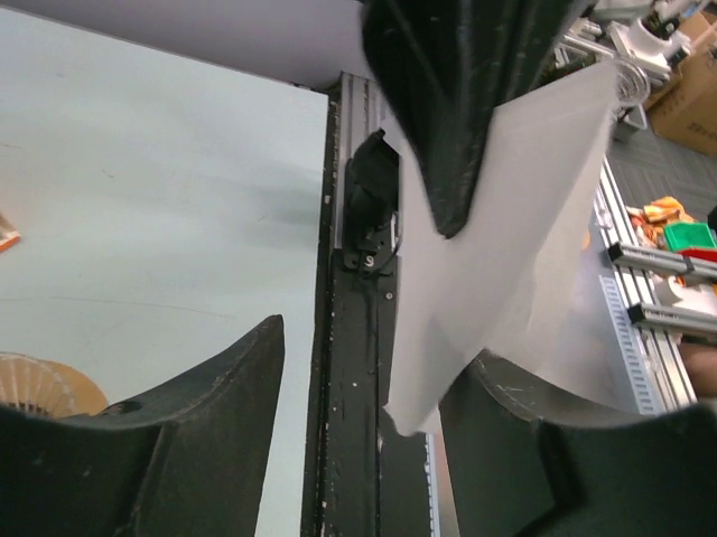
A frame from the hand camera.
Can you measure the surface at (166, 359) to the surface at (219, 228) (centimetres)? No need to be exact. 18 centimetres.
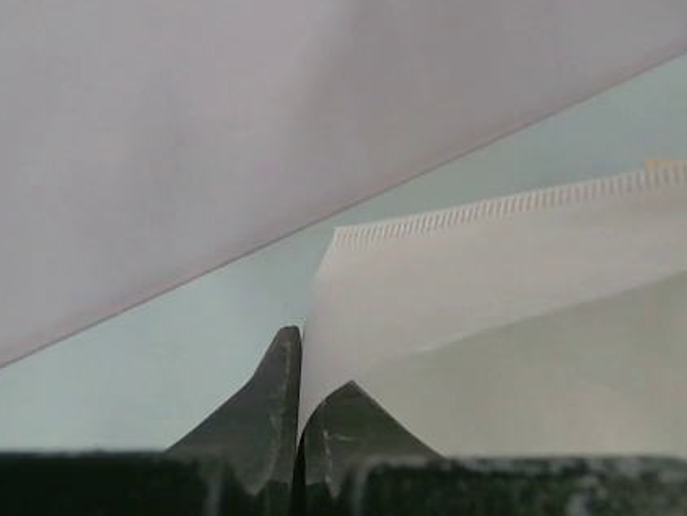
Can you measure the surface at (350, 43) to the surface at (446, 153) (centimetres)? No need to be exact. 22 centimetres.
